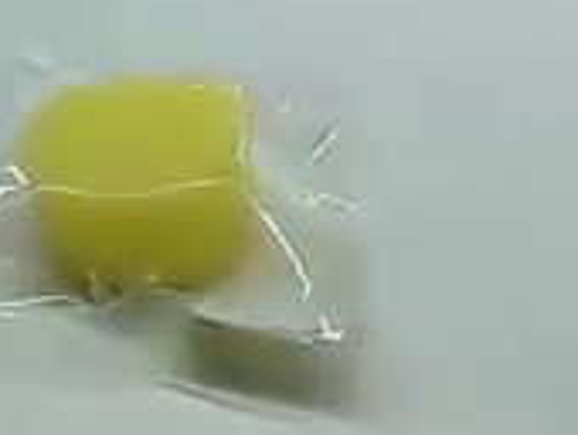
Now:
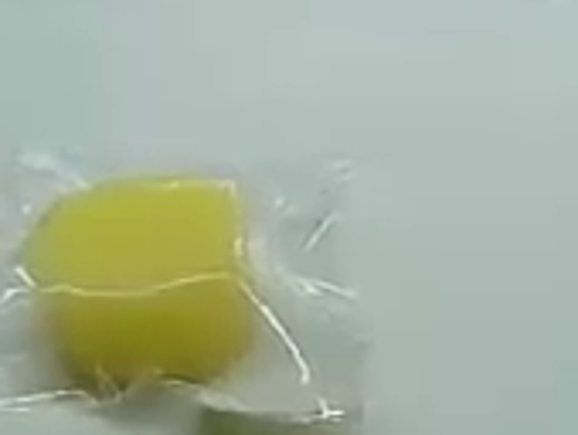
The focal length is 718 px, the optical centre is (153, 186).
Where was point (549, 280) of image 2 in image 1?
[555, 214]
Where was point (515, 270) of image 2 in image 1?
[521, 200]
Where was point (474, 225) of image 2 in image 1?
[481, 151]
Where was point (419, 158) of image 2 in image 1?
[428, 78]
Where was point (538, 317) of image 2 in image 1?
[544, 251]
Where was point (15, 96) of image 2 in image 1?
out of view
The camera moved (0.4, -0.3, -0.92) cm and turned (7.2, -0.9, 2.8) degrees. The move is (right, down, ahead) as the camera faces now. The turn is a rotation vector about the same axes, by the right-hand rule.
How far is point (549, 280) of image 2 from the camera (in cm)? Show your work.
Same point in image 1: (555, 214)
Lens distortion: too large to triangulate
Estimated depth ≈ 24.0 cm
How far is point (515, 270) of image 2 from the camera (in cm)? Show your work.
Same point in image 1: (521, 200)
Lens distortion: too large to triangulate
Estimated depth ≈ 24.8 cm
